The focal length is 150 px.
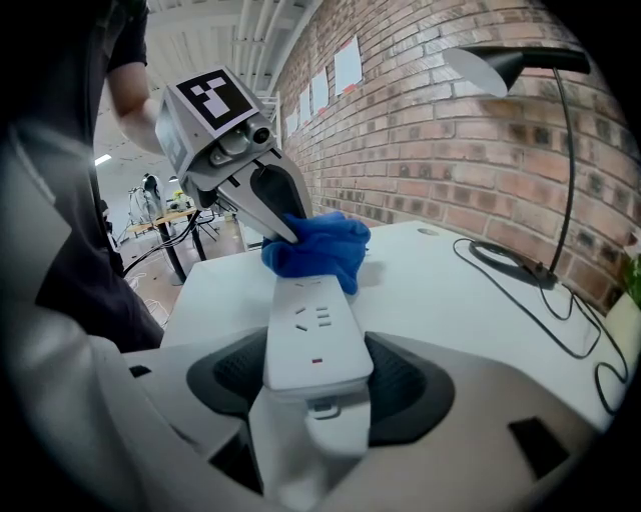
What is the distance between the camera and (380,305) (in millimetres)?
142

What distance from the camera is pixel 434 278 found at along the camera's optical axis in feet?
0.57

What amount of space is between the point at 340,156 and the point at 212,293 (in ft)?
2.73

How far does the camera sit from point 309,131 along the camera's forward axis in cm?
92.1

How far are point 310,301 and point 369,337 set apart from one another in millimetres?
47

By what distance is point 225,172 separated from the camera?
0.11m

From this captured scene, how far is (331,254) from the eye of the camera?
0.490ft

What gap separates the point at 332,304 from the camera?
0.341ft

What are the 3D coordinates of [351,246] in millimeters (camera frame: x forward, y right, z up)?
(150, 32, 7)

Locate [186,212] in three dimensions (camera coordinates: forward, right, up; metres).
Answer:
(1.131, -1.250, 0.389)

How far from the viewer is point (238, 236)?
257.7cm

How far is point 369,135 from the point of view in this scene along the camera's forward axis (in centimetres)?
51.4

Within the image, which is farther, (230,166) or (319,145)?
(319,145)

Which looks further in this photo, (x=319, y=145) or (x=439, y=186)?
(x=319, y=145)

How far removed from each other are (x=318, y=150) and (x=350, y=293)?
40.54 inches

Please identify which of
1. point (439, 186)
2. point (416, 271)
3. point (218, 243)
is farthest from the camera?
point (218, 243)

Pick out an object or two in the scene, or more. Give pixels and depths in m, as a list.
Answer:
- white power strip [312, 323]: 0.093 m
- bunched blue cloth [314, 250]: 0.149 m

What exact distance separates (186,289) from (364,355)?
8.50 inches
